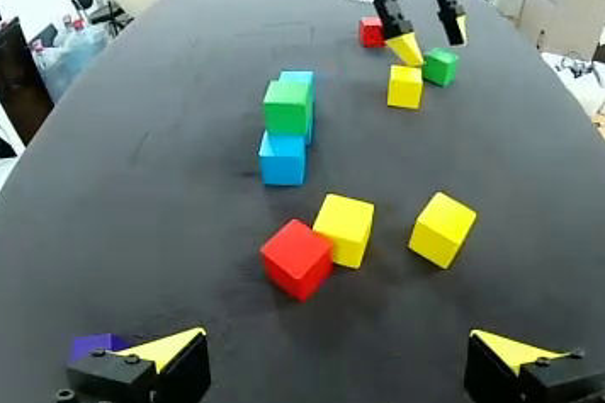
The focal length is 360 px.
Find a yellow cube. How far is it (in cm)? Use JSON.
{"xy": [446, 221], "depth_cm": 21.2}
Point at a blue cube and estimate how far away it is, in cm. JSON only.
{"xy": [282, 162], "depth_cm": 25.0}
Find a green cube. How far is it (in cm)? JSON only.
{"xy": [288, 104], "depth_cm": 23.9}
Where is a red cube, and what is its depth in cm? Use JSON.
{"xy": [298, 264], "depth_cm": 19.3}
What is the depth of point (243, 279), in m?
0.22
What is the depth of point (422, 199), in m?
0.26
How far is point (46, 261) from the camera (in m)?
0.21
